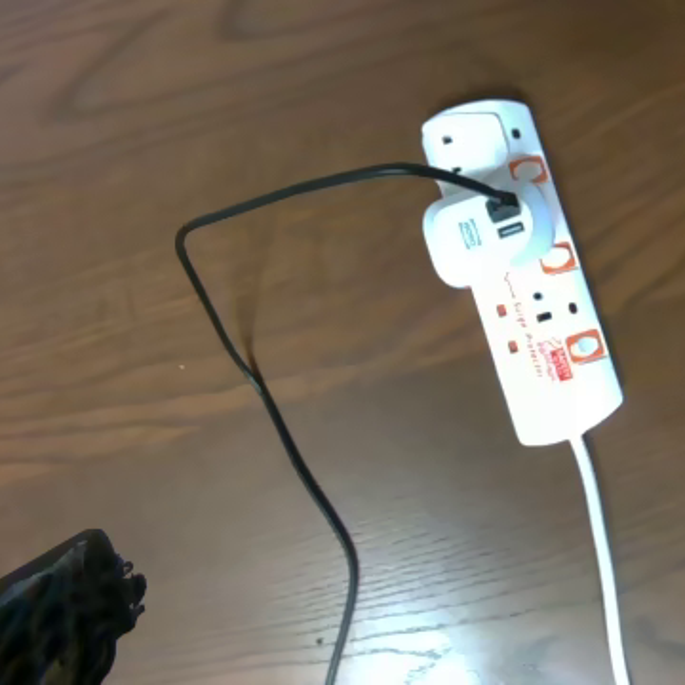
How should I move, left or right, to get my gripper in line with the white adapter at pixel (505,255)? -> right
Give the depth of the white adapter at pixel (505,255) relative to the camera. -> 0.334 m
